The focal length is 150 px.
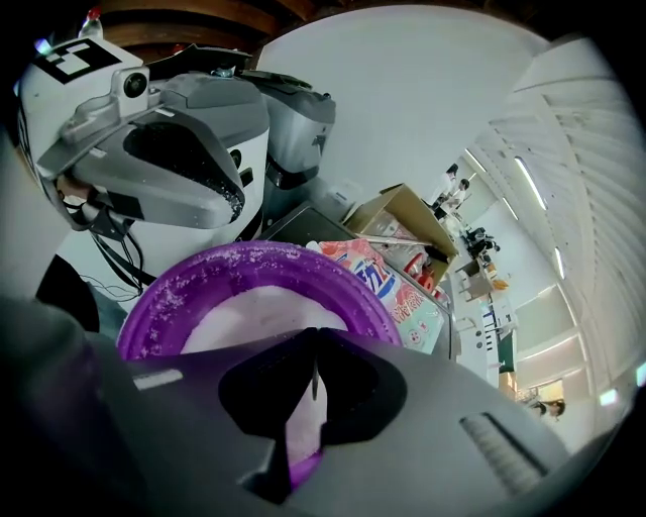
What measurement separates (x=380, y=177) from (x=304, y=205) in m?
0.893

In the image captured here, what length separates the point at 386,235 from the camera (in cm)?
75.0

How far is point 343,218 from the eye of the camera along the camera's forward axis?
93.1cm

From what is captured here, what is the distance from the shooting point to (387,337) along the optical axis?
9.6 centimetres

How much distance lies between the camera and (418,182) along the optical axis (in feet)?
3.070

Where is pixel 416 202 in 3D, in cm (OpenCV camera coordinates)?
(47.4, -25.3, 66.0)

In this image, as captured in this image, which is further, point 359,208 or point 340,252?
point 359,208

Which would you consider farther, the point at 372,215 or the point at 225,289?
the point at 372,215

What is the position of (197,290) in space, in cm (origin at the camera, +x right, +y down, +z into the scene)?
(-8.3, 2.5, 8.5)

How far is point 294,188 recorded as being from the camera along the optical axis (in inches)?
34.79

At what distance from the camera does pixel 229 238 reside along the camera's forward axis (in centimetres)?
40.8

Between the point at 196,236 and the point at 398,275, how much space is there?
0.489 m

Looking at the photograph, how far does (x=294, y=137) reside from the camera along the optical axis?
618 millimetres

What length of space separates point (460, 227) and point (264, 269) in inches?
261.36

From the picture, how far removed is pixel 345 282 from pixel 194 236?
1.105 ft

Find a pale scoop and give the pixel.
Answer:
[298, 429]

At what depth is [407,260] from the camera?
672 mm

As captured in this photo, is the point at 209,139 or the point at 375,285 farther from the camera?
the point at 375,285
